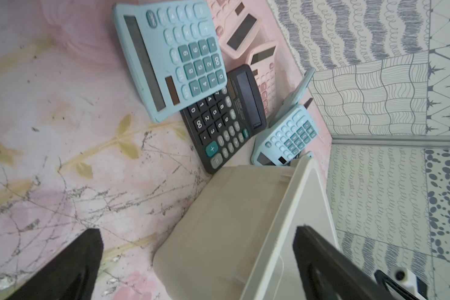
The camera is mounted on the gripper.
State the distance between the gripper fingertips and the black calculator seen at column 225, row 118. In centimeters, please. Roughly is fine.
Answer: 25 centimeters, roughly.
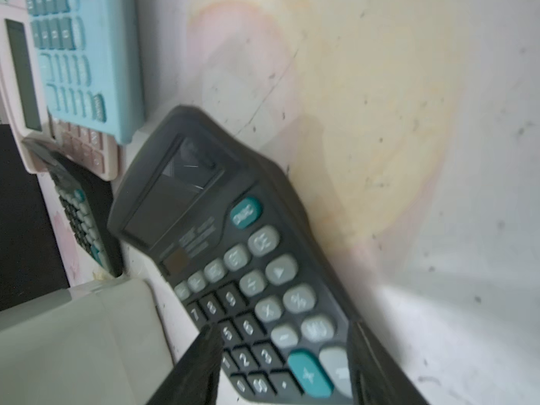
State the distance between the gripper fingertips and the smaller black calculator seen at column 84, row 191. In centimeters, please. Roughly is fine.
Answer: 25 centimeters, roughly.
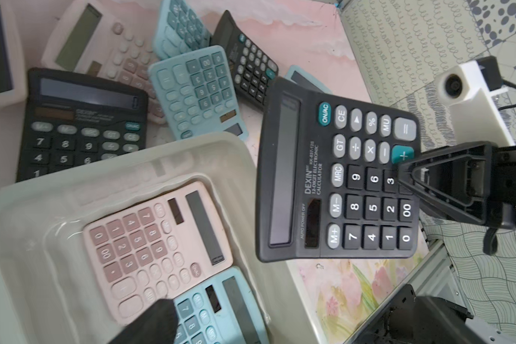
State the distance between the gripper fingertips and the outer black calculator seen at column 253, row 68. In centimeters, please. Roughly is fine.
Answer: 45 centimeters, roughly.
